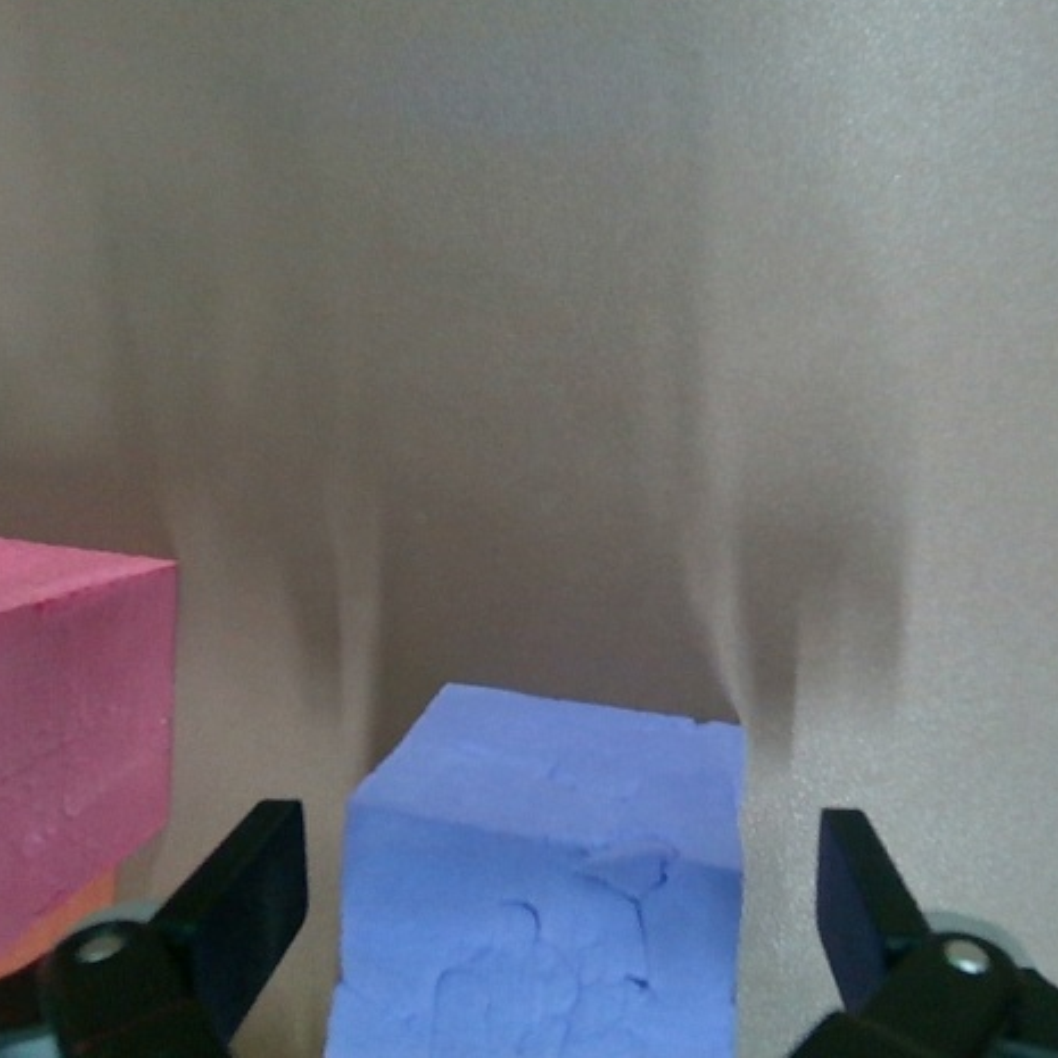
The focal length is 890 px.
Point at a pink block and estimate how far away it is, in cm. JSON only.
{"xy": [28, 649], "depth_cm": 14.3}
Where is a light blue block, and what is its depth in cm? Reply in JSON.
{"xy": [544, 870], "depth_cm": 12.0}
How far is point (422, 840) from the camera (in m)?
0.120
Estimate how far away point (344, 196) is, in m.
0.173
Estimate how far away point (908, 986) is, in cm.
9.9
